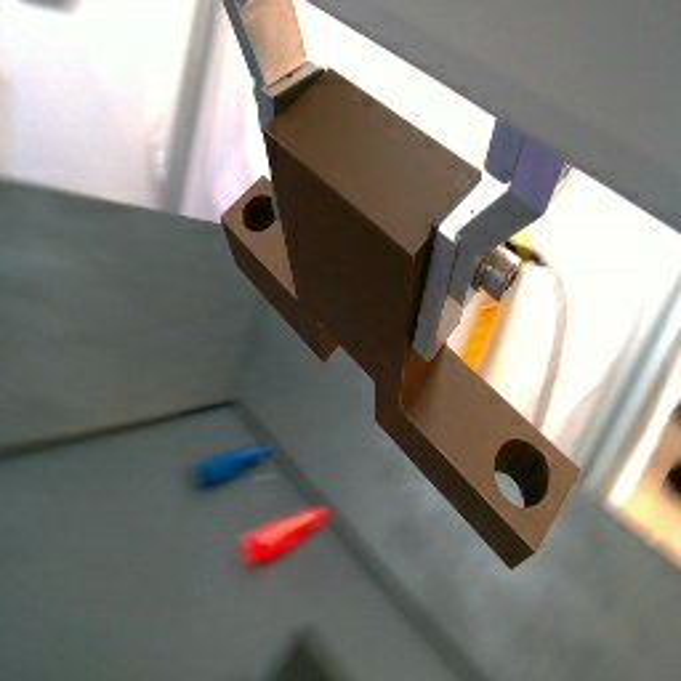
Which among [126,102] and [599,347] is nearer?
[599,347]

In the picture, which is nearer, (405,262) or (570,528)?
(405,262)

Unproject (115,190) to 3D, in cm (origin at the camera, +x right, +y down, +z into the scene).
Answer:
(-37.5, -19.9, 71.5)

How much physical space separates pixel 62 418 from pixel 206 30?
1.754 feet

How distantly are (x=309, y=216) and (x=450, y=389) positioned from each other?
2.95 inches

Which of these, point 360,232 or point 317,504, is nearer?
point 360,232

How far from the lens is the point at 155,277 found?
20.86 inches

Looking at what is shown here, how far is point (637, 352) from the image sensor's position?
0.463m

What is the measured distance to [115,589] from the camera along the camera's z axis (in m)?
0.336

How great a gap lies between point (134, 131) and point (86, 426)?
429mm

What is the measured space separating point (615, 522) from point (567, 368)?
140 millimetres

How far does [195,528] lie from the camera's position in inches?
16.30

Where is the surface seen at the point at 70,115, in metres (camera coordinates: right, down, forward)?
(-0.408, -0.266, 0.643)

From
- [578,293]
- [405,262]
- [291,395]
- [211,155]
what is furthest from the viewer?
[211,155]

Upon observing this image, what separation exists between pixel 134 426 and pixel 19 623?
210 mm

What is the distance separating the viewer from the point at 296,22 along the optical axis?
0.420 feet

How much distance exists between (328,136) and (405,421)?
0.084 m

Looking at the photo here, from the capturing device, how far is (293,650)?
32.4 cm

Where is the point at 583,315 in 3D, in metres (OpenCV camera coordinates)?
(0.302, -0.025, 0.496)

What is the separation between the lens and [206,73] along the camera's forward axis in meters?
0.723

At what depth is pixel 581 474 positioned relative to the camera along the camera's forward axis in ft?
1.638

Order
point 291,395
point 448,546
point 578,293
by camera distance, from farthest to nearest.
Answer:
point 291,395, point 578,293, point 448,546

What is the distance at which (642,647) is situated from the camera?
0.389m
